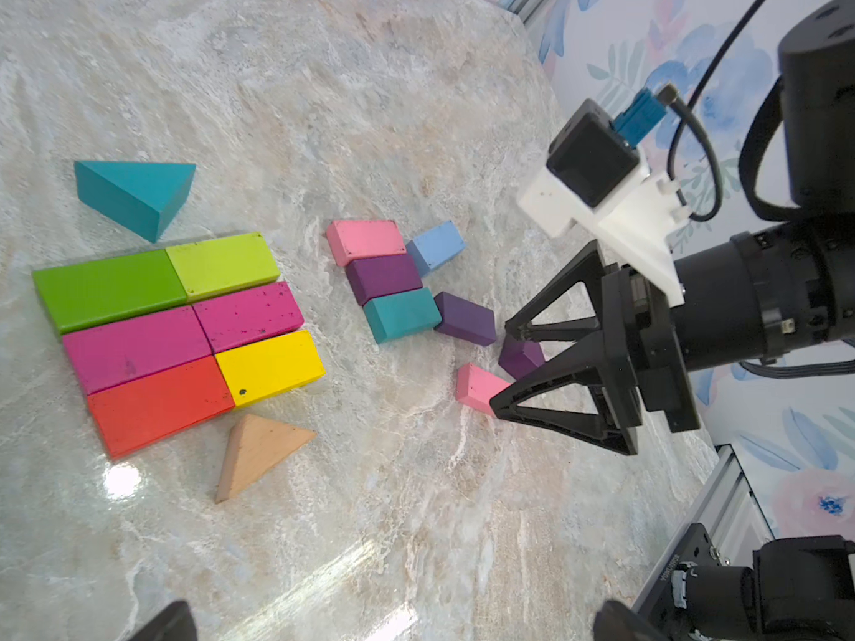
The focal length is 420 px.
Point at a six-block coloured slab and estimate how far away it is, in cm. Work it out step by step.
Pixel: (142, 410)
Opposite edges: (148, 375), (174, 433)
Size in the image = √((174 − 148)² + (433 − 375)²) = 64 px
Real size ≈ 3.0 cm
Depth = focal length × real size / size in the image = 420 × 3.0 / 64 = 19.7 cm
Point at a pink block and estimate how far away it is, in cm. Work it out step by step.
Pixel: (122, 351)
Opposite edges: (127, 319), (146, 375)
Size in the image = √((146 − 127)² + (375 − 319)²) = 59 px
Real size ≈ 2.8 cm
Depth = focal length × real size / size in the image = 420 × 2.8 / 59 = 19.9 cm
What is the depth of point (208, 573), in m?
0.21
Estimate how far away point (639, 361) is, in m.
0.21
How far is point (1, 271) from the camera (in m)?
0.20
